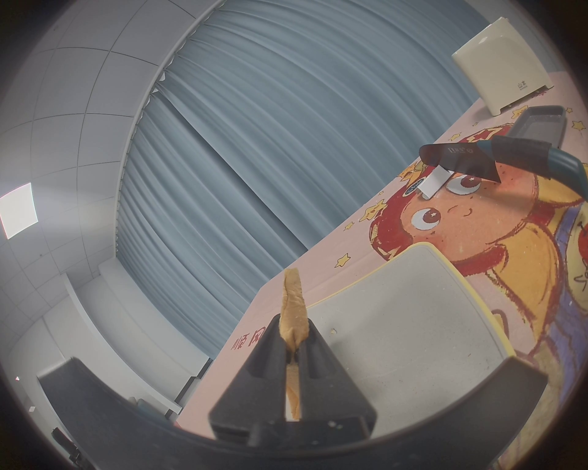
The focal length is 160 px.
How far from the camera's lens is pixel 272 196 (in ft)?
3.34

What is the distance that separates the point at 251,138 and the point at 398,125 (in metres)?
0.92

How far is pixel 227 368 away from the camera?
26.2 cm

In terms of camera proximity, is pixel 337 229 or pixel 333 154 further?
pixel 333 154

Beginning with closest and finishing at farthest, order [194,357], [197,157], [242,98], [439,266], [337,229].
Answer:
1. [439,266]
2. [337,229]
3. [242,98]
4. [197,157]
5. [194,357]

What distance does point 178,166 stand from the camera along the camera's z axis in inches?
44.13

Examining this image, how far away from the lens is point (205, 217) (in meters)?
1.22

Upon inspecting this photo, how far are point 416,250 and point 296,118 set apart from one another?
3.326ft

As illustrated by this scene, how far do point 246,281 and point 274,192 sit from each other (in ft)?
2.74

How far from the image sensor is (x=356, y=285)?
204mm

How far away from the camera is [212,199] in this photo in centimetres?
113.4

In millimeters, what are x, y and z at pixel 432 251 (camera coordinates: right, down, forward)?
(147, 17, 135)

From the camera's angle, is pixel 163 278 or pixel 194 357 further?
pixel 194 357

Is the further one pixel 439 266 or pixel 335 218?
pixel 335 218

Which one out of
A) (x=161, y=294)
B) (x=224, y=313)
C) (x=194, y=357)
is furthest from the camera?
(x=194, y=357)

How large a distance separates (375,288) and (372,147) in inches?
36.58

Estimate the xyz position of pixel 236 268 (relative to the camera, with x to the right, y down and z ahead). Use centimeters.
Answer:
(-50.3, 29.8, 135.0)

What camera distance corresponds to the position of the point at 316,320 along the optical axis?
207 mm

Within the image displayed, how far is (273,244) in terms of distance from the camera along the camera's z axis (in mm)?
1146

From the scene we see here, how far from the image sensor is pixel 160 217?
1.38m

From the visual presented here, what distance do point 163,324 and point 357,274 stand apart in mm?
3566

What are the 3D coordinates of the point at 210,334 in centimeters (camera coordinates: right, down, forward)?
(-121.4, 146.8, 194.8)

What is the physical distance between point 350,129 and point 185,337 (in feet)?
12.37
